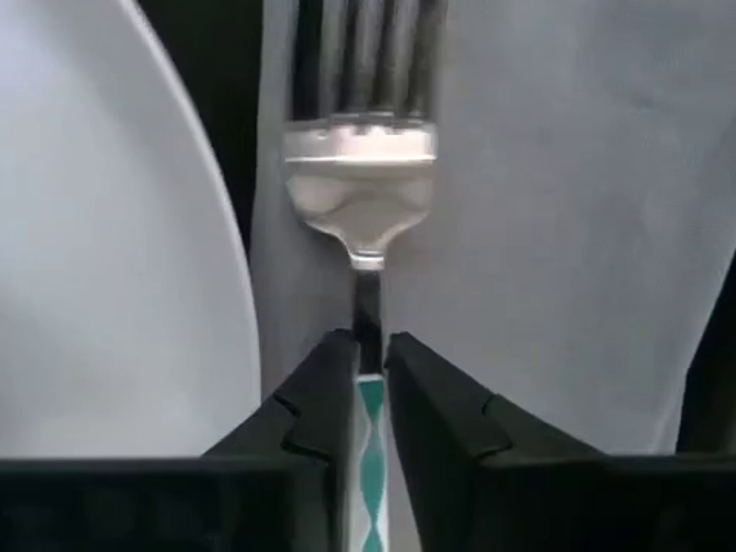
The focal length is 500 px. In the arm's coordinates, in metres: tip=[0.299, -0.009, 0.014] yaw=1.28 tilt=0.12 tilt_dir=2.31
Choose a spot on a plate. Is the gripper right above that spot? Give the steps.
Plate: at (43, 230)
Spot straight below the gripper: (369, 328)
Gap right in the picture ≈ -0.078 m
Gap up in the picture ≈ 0.026 m
Picture right, in the arm's axes = (cos(yaw), sin(yaw)) = (cos(1.28), sin(1.28)) = (0.287, 0.958)
Picture up, in the arm's axes = (-sin(yaw), cos(yaw)) = (-0.958, 0.287)
Move = gap right × picture right + gap up × picture up = -0.078 × (0.287, 0.958) + 0.026 × (-0.958, 0.287) = (-0.047, -0.067) m
Target = tip + move = (0.299, -0.009) + (-0.047, -0.067) = (0.252, -0.076) m
Length of the move = √((-0.047)² + (-0.067)²) = 0.082 m
Lined up (within 0.02 m)? 0.082 ≥ 0.02, so no
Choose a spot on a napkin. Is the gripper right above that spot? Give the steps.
Napkin: at (563, 200)
Spot straight below the gripper: (369, 328)
Gap right in the picture ≈ 0.048 m
Gap up in the picture ≈ 0.032 m
Picture right, in the arm's axes = (cos(yaw), sin(yaw)) = (cos(1.28), sin(1.28)) = (0.287, 0.958)
Picture up, in the arm's axes = (-sin(yaw), cos(yaw)) = (-0.958, 0.287)
Move = gap right × picture right + gap up × picture up = 0.048 × (0.287, 0.958) + 0.032 × (-0.958, 0.287) = (-0.017, 0.055) m
Target = tip + move = (0.299, -0.009) + (-0.017, 0.055) = (0.282, 0.046) m
Length of the move = √((-0.017)² + 0.055²) = 0.058 m
Lined up (within 0.02 m)? 0.058 ≥ 0.02, so no
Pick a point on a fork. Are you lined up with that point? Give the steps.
Fork: at (362, 170)
Spot straight below the gripper: (369, 328)
Gap right in the picture ≈ -0.004 m
Gap up in the picture ≈ 0.040 m
Picture right, in the arm's axes = (cos(yaw), sin(yaw)) = (cos(1.28), sin(1.28)) = (0.287, 0.958)
Picture up, in the arm's axes = (-sin(yaw), cos(yaw)) = (-0.958, 0.287)
Move = gap right × picture right + gap up × picture up = -0.004 × (0.287, 0.958) + 0.040 × (-0.958, 0.287) = (-0.039, 0.008) m
Target = tip + move = (0.299, -0.009) + (-0.039, 0.008) = (0.260, -0.001) m
Length of the move = √((-0.039)² + 0.008²) = 0.040 m
Lined up (within 0.02 m)? 0.040 ≥ 0.02, so no
